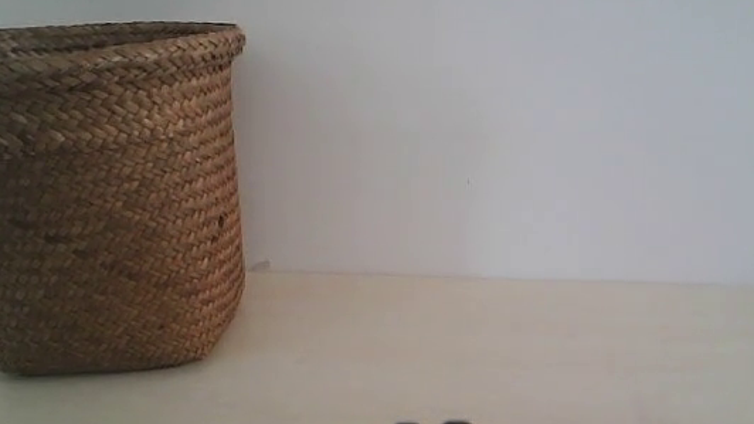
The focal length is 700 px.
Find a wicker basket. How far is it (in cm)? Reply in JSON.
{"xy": [111, 202], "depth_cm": 47.3}
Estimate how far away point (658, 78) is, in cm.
60.4
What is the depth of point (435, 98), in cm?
62.4
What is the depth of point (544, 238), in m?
0.680
